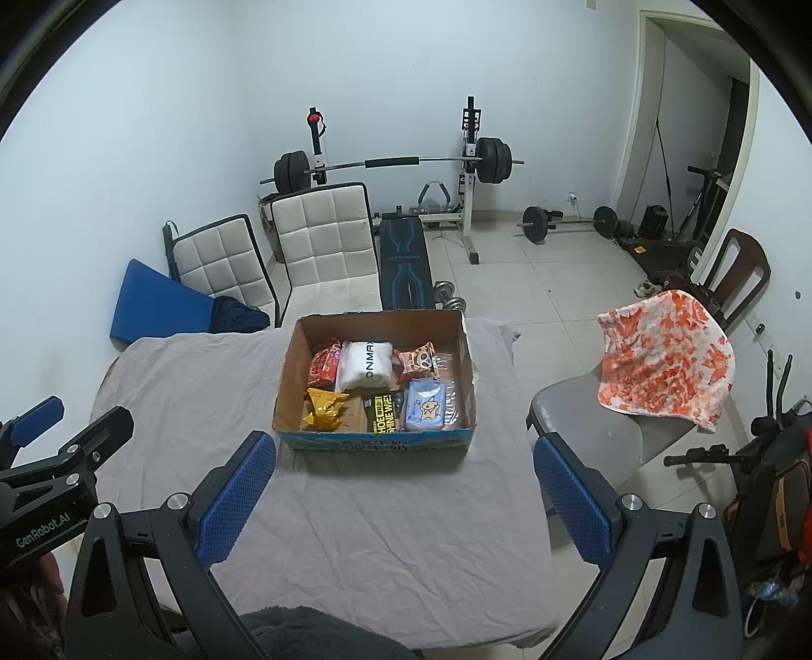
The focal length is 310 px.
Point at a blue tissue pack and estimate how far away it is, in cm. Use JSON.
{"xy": [428, 406], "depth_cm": 55.1}
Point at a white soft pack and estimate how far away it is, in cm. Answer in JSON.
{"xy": [367, 367], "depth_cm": 58.3}
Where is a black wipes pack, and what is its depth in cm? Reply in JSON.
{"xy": [383, 414], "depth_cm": 56.8}
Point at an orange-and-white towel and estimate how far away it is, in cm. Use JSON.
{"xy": [665, 356], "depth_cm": 68.2}
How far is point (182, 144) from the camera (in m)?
0.930
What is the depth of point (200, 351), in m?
0.709
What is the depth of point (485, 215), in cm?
232.0
